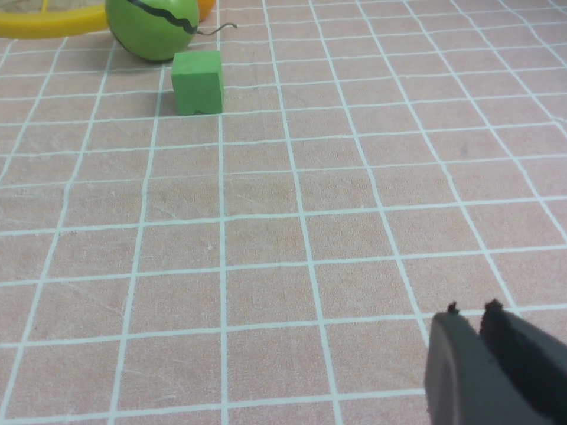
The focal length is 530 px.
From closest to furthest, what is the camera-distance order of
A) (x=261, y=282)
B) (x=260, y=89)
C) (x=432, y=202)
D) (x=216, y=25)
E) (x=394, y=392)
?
(x=394, y=392), (x=261, y=282), (x=432, y=202), (x=260, y=89), (x=216, y=25)

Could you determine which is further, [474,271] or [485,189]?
[485,189]

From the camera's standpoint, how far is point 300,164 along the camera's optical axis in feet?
1.215

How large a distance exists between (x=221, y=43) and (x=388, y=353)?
355 millimetres

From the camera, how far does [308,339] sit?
26.4 centimetres

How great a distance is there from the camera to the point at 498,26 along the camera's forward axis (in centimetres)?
52.6

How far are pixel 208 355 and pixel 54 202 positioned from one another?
15.9 centimetres

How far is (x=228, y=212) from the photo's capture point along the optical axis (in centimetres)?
33.5

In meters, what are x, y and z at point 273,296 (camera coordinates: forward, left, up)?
(0.284, 0.006, -0.045)

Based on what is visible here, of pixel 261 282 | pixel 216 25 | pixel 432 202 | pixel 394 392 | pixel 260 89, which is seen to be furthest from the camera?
pixel 216 25

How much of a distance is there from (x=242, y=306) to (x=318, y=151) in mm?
146

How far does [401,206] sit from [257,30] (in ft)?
0.904

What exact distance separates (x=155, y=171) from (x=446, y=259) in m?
0.197

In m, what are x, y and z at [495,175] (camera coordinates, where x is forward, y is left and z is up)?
(0.361, -0.139, 0.025)

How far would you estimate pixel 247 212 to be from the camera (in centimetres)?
33.5

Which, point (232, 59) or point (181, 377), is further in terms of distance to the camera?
point (232, 59)

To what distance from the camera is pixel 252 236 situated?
0.318 metres

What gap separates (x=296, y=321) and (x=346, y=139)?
16.7cm

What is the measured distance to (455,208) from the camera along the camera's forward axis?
33.6cm

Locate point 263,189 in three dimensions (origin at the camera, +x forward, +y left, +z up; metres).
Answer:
(0.351, 0.013, 0.015)

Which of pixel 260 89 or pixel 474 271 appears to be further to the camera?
pixel 260 89

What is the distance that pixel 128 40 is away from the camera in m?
0.456

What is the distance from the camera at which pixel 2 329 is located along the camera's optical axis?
0.267 metres
